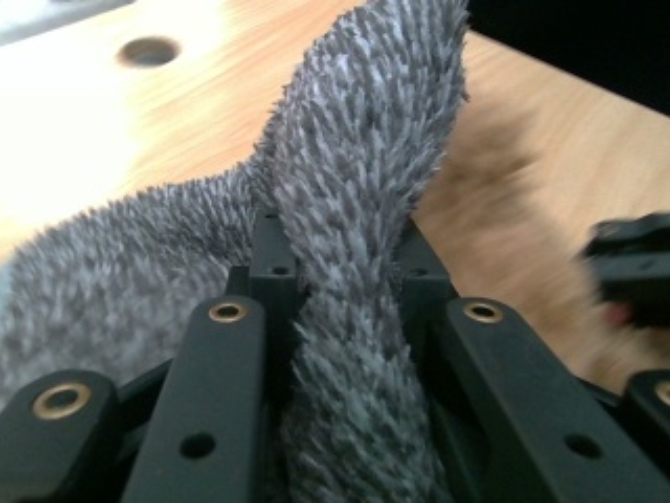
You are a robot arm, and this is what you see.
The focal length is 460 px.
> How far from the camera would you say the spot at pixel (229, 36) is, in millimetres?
Looks like 402 millimetres.
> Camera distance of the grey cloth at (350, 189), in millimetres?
Approximately 92 millimetres.
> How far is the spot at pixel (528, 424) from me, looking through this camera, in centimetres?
That's 5.5 centimetres.
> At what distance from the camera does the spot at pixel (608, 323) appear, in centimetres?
Approximately 25.4 centimetres.
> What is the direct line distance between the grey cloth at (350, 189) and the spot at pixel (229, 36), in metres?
That's roughly 0.371 metres.
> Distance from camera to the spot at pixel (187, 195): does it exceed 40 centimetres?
no
